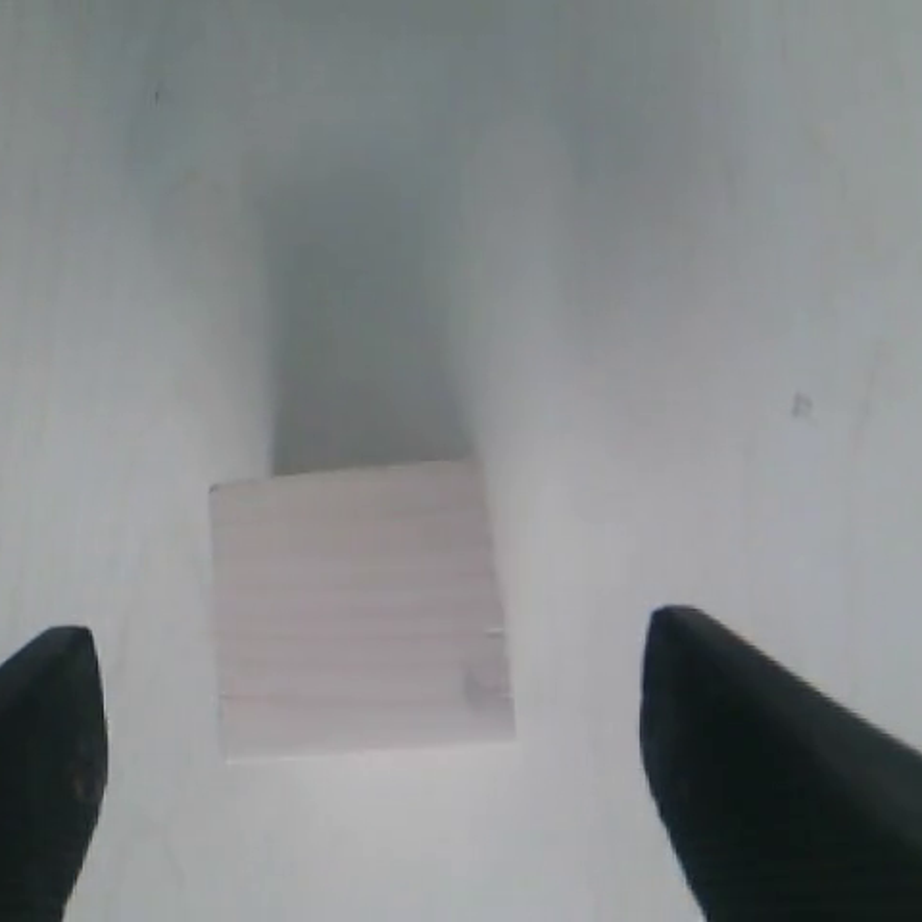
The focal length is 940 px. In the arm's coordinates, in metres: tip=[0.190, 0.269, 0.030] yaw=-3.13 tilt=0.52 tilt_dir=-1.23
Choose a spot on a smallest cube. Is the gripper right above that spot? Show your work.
Smallest cube: at (360, 606)
Where the gripper would land: (377, 681)
Gap right in the picture ~ -0.002 m
Gap up in the picture ~ 0.010 m
Picture right, in the arm's axes = (cos(yaw), sin(yaw)) = (cos(-3.13), sin(-3.13)) = (-1.000, -0.012)
Picture up, in the arm's axes = (-sin(yaw), cos(yaw)) = (0.012, -1.000)
Move = gap right * picture right + gap up * picture up = -0.002 * (-1.000, -0.012) + 0.010 * (0.012, -1.000) = (0.002, -0.010) m
Target = tip + move = (0.190, 0.269) + (0.002, -0.010) = (0.192, 0.259) m
Distance to move = sqrt(0.002**2 + (-0.010)**2) = 0.010 m
Lined up (within 0.02 m)? 0.010 < 0.02, so yes
